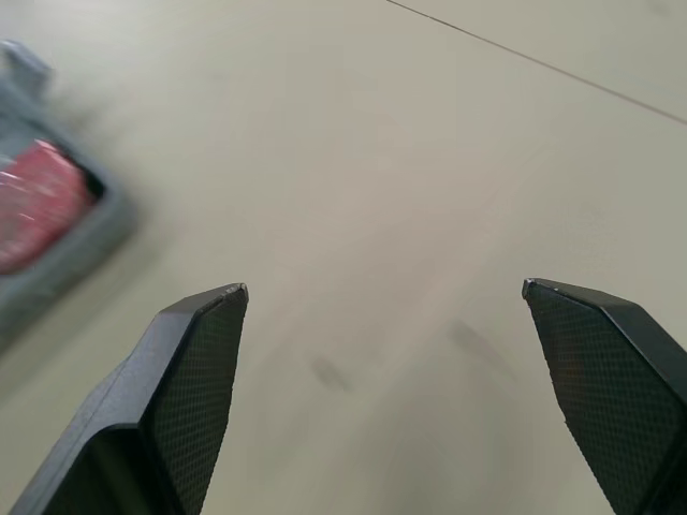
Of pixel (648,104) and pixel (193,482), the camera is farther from pixel (648,104).
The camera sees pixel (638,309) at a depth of 0.07 m.
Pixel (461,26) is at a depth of 0.28 m.
